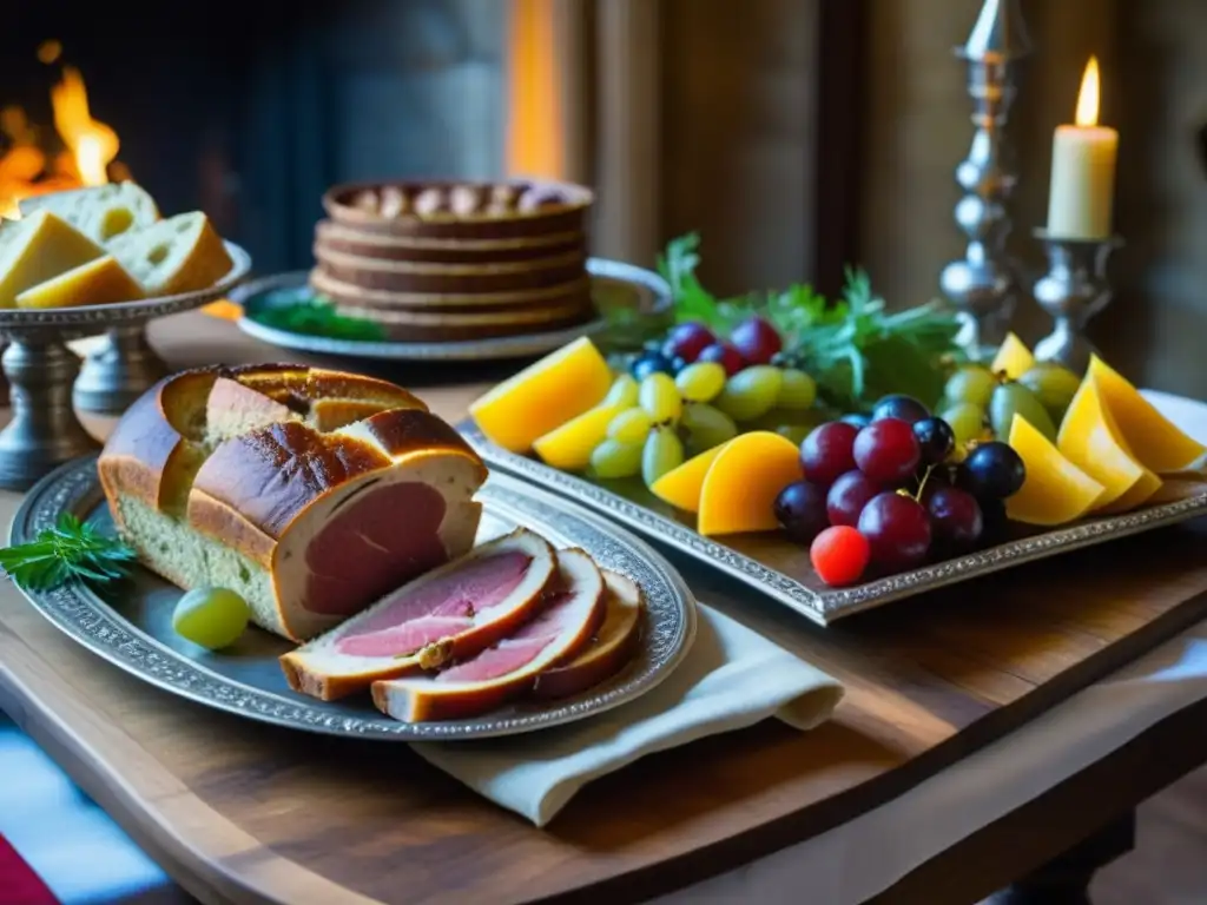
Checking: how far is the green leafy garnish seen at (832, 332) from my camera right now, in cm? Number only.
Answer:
159.6
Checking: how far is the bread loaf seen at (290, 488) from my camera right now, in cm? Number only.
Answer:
121.3
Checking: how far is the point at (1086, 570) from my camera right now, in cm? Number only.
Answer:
133.1
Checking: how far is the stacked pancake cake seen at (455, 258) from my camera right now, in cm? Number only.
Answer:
180.2
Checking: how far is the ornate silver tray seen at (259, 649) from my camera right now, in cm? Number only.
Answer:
121.4
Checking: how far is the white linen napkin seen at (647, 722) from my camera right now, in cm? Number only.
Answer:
111.2
